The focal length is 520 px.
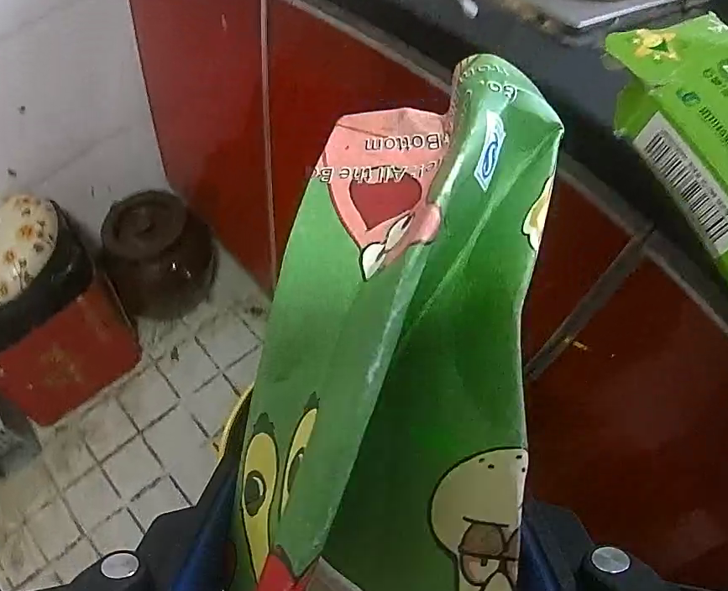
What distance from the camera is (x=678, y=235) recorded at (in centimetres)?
22.3

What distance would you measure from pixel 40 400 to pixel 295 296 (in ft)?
2.86

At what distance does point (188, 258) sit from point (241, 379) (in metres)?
0.24

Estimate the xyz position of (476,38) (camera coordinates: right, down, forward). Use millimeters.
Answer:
(61, -142, 255)

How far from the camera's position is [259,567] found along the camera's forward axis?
0.254ft

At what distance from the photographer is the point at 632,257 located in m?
0.29

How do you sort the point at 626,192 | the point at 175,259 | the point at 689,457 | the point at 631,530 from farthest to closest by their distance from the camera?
the point at 175,259 > the point at 631,530 > the point at 689,457 > the point at 626,192

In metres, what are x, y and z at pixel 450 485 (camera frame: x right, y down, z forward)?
(0.015, 0.033, 0.086)

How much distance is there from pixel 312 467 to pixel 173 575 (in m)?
0.03

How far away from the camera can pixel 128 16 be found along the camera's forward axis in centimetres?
69.3

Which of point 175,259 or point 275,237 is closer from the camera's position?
point 275,237

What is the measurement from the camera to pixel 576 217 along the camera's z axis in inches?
12.17

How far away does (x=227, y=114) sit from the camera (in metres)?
0.62

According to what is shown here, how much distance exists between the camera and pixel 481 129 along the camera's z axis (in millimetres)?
94

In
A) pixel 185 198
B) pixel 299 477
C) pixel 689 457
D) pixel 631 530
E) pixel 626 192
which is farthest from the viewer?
pixel 185 198

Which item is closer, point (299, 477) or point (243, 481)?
point (299, 477)

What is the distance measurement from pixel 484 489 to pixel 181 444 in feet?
2.87

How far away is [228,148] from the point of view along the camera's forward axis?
26.76 inches

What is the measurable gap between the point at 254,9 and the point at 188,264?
54.6cm

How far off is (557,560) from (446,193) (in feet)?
0.22

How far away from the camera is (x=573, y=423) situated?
1.411 feet

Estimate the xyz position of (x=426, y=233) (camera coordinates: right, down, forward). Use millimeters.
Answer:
(10, -10, 85)

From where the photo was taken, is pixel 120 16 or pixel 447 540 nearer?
pixel 447 540
